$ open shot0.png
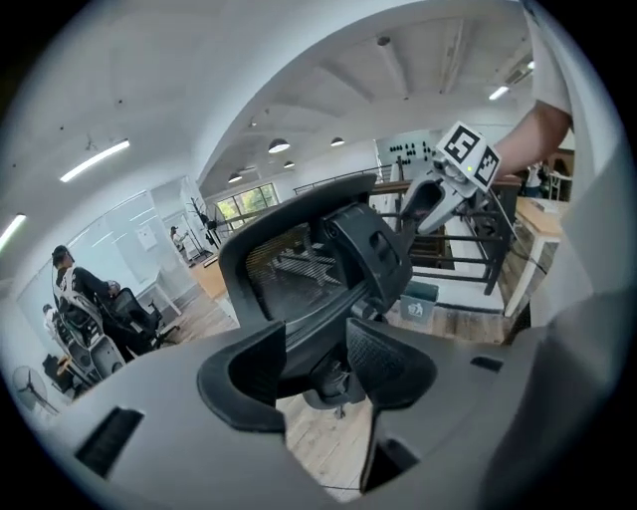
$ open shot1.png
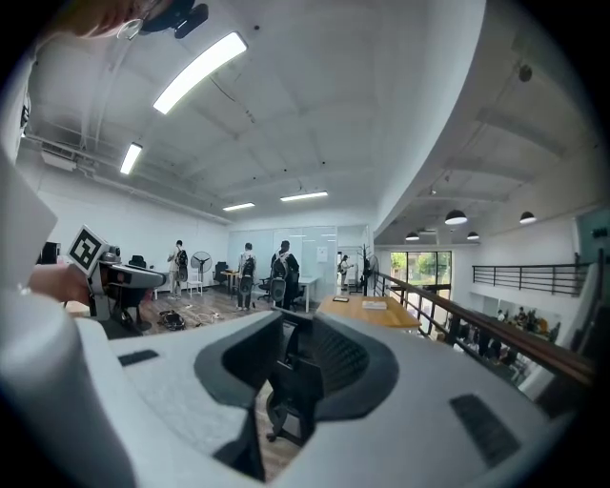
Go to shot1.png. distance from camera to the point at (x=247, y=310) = 333 cm.
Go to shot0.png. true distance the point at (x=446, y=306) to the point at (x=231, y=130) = 311 cm.
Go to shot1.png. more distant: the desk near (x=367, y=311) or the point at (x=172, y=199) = The point at (x=172, y=199).
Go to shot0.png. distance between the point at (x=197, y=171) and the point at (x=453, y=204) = 418 cm.
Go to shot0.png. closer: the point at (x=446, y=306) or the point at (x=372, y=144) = The point at (x=446, y=306).
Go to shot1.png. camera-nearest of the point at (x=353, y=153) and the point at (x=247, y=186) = The point at (x=353, y=153).
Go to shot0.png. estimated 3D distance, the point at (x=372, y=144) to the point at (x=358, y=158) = 94 cm.
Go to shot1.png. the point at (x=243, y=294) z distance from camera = 339 cm.
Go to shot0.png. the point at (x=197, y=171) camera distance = 261 cm.
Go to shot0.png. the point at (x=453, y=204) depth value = 19 cm.
